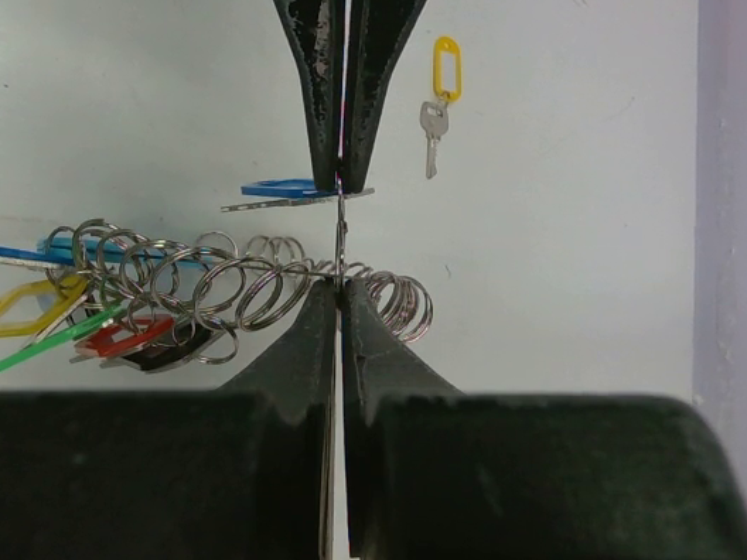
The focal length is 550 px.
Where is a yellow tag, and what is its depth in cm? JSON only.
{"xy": [447, 53], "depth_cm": 39.3}
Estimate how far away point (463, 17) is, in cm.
40.6
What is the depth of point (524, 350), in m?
0.43
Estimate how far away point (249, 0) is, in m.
0.30
